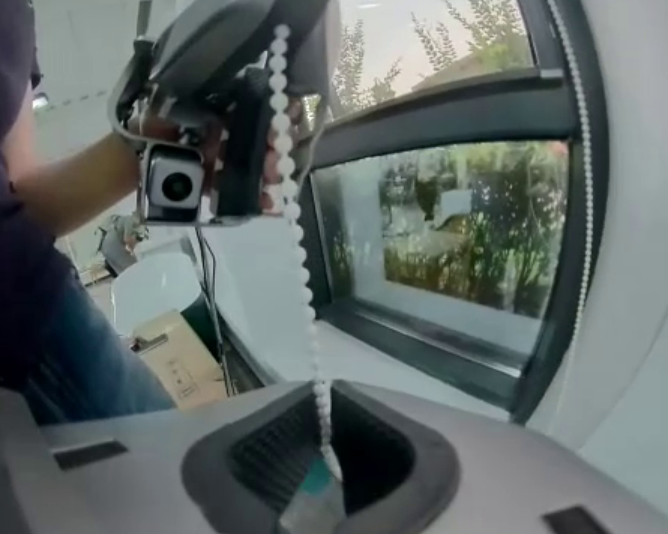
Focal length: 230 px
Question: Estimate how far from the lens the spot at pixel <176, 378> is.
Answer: 21.0 inches

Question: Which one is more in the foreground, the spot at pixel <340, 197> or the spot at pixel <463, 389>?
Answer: The spot at pixel <463, 389>

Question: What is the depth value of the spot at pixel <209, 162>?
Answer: 5.1 inches

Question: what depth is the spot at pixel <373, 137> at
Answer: 18.0 inches

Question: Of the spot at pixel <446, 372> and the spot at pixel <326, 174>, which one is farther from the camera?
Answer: The spot at pixel <326, 174>

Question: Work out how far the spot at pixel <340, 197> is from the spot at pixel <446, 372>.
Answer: 27.7 inches

